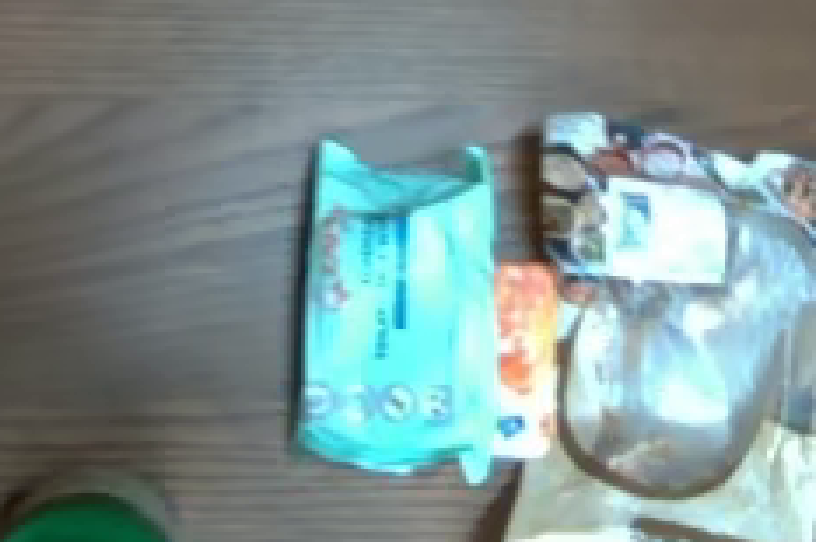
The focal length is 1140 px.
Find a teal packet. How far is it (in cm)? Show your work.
Position in the image: (400, 298)
Edge pixels: (395, 470), (407, 170)
Span in the image = √((407 - 395)² + (470 - 170)²) = 300 px
Actual span ≈ 11.6 cm
Distance = focal length × actual span / span in the image = 1140 × 11.6 / 300 = 44.1 cm
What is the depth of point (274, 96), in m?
0.47
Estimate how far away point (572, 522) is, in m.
0.43
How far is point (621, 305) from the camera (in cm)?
45.7
